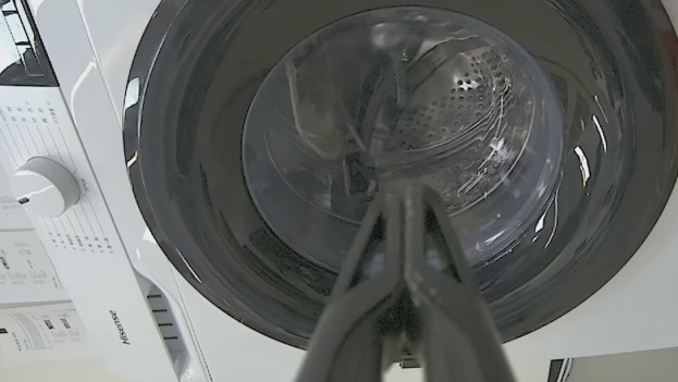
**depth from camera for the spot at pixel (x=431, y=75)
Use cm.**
46.4

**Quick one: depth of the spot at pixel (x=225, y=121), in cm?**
45.2

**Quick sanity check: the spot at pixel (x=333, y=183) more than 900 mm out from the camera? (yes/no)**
No.

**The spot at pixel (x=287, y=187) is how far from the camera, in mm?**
523

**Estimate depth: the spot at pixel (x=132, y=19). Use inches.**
16.1

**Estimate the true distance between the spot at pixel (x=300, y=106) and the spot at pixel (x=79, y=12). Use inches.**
7.2

